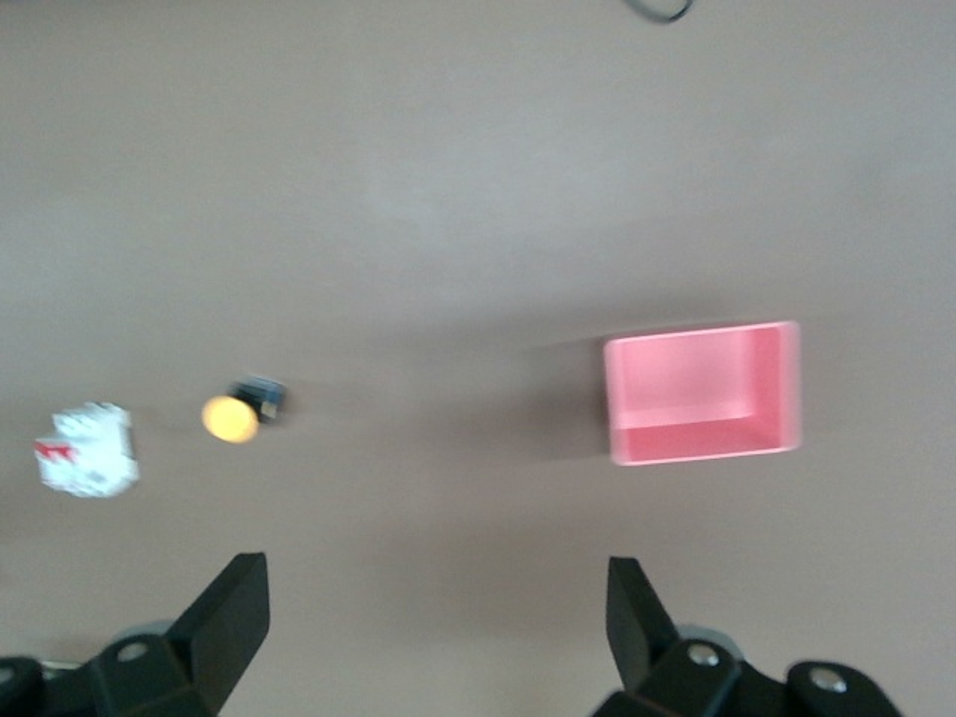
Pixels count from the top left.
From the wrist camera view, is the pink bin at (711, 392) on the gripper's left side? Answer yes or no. No
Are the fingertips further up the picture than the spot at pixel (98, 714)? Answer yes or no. Yes.
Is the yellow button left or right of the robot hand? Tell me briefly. Left!
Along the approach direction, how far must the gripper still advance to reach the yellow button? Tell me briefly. About 31.8 centimeters, forward only.
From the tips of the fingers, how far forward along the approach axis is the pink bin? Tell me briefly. It's 37.5 centimeters.
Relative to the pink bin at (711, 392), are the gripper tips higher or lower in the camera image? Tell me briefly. The gripper tips are lower in the camera image.
